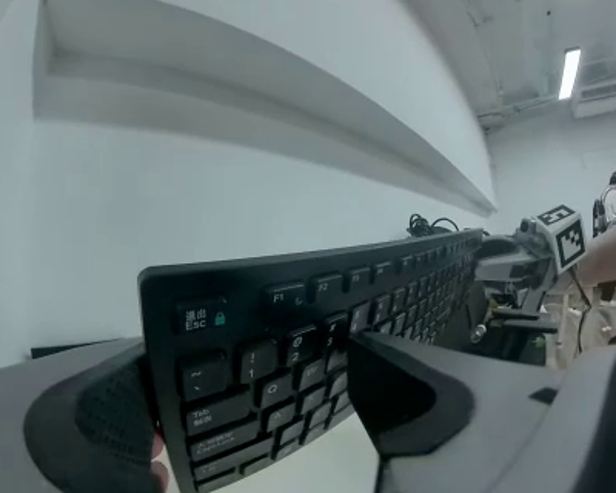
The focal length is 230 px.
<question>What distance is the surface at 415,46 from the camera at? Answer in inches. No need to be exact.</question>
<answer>Roughly 42 in from the viewpoint.</answer>
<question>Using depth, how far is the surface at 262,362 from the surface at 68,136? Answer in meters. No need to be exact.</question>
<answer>Around 0.45 m.</answer>
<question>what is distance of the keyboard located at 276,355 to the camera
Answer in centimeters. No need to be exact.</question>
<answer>I'd say 9 cm.</answer>
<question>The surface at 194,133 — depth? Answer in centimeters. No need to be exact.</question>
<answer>39 cm, roughly.</answer>
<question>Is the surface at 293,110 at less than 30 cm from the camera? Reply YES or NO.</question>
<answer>NO</answer>
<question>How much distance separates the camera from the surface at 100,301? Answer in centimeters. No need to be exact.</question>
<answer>28 cm.</answer>
